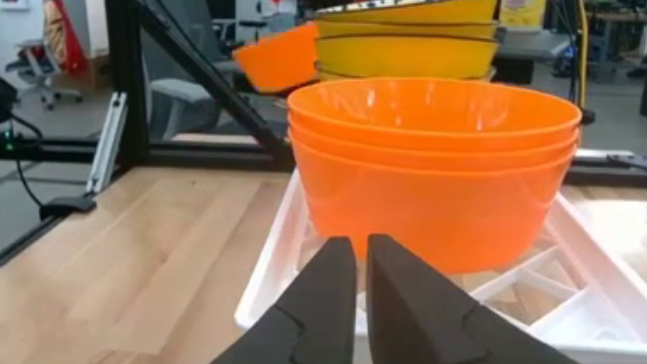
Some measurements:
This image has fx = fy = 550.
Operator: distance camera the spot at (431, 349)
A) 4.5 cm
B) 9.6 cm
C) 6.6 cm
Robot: C
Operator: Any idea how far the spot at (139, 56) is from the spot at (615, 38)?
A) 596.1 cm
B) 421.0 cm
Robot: A
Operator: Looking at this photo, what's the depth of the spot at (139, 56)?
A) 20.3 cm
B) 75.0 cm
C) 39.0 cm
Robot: B
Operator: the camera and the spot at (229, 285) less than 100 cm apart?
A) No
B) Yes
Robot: B
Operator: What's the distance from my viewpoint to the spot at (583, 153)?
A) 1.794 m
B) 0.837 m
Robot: B
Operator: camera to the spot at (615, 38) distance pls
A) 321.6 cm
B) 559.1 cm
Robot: B
